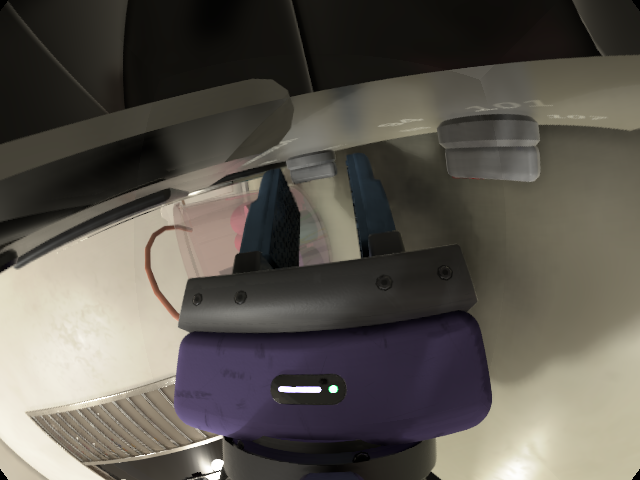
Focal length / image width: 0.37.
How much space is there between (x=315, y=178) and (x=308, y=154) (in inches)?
0.55

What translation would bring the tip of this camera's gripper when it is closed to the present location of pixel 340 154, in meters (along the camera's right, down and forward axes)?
(0.014, -0.032, 0.034)

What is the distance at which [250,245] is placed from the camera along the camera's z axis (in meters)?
0.089

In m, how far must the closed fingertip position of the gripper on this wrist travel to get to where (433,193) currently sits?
0.060

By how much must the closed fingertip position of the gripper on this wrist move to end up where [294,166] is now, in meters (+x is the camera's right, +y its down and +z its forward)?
(-0.012, -0.004, -0.026)

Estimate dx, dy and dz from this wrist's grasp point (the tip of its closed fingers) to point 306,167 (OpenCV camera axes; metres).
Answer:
(-0.007, -0.005, -0.019)

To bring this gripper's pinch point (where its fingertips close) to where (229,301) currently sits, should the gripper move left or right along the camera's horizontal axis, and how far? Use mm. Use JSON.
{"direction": "left", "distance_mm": 29}

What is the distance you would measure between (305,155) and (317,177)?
14mm

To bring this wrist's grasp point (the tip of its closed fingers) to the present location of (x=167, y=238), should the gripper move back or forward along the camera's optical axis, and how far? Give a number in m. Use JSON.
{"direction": "forward", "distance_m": 0.361}

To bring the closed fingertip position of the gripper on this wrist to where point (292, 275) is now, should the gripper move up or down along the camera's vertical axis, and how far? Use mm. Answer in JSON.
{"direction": "down", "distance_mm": 40}

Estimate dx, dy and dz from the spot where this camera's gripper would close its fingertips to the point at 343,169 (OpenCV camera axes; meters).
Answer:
(0.017, -0.022, 0.037)

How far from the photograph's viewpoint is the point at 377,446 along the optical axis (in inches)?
1.58

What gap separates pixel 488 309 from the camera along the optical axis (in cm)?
9.4

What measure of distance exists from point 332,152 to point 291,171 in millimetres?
22

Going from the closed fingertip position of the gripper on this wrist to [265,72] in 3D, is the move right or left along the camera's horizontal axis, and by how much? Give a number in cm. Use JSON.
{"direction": "left", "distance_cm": 3.3}

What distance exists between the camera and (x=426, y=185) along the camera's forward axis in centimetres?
10.9

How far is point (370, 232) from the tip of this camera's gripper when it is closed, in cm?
5.7

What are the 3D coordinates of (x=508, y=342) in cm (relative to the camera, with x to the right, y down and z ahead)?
(9.5, 5.2, 8.5)

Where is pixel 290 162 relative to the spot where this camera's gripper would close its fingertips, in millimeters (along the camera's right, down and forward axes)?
(-14, -6, -25)

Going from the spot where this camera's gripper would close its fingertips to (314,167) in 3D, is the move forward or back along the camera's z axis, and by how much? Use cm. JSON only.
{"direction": "back", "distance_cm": 2.0}
